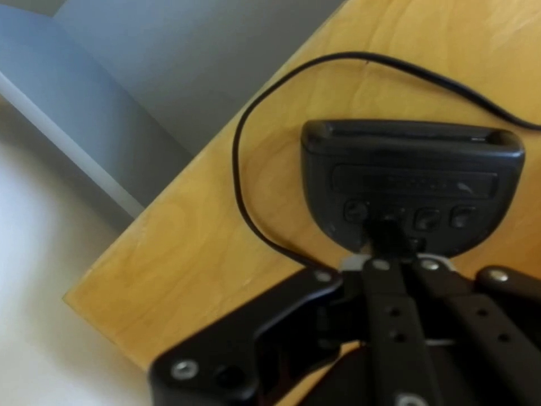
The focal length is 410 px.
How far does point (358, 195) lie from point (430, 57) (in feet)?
0.261

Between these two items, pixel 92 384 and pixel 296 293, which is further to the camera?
pixel 92 384

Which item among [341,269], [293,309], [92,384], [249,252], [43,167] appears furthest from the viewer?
[43,167]

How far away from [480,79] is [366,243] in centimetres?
10.8

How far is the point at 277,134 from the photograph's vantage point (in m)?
0.215

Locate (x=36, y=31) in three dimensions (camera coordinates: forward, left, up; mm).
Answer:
(398, 213, 157)

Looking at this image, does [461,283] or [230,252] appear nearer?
[461,283]

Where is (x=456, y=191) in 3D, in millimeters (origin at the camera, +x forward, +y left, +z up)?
(171, -80, 5)

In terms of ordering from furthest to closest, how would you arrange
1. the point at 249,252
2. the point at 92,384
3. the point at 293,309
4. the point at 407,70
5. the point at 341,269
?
the point at 92,384, the point at 249,252, the point at 407,70, the point at 341,269, the point at 293,309

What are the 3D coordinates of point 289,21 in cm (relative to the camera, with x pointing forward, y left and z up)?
(41.6, -2.0, 18.2)

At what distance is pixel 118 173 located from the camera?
0.323 meters

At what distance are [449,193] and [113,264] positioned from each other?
7.37 inches

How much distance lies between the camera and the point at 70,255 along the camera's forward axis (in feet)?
1.198

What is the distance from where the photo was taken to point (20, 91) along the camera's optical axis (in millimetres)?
307

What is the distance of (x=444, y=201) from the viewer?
0.173 meters

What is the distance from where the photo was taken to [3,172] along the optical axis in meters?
0.379

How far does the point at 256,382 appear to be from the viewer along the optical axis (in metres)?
0.088

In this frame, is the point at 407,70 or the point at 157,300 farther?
the point at 157,300

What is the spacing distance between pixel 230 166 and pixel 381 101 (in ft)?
0.278

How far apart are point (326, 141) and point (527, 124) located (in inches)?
4.10

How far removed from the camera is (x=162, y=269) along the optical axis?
9.59 inches

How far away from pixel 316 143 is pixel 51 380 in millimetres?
235

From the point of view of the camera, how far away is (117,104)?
414 millimetres
